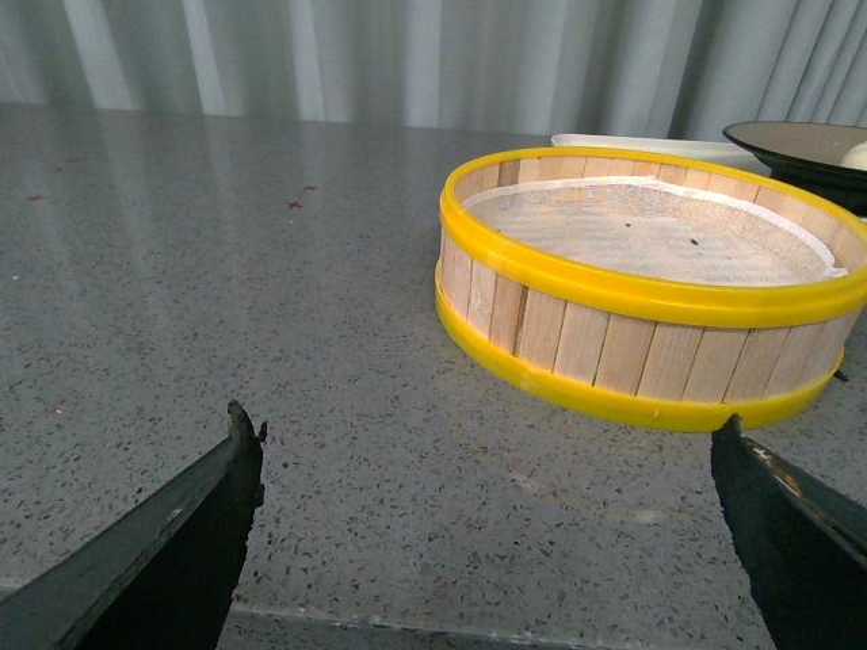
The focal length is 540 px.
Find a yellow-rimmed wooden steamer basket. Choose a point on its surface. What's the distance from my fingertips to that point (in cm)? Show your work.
Where the fingertips would meet: pixel (487, 431), depth ≈ 10.2 cm
Yellow-rimmed wooden steamer basket: pixel (654, 351), depth ≈ 21.0 cm
Ahead = object depth - fingertip depth = 21.0 - 10.2 = 10.8 cm
Right of the fingertips ≈ 7.6 cm
Down from the fingertips ≈ -1.1 cm
Distance = √(ahead² + right² + down²) = √(10.8² + 7.6² + (-1.1)²) = 13.3 cm
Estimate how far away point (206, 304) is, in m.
0.302
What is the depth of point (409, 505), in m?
0.189
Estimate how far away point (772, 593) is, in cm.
8.4
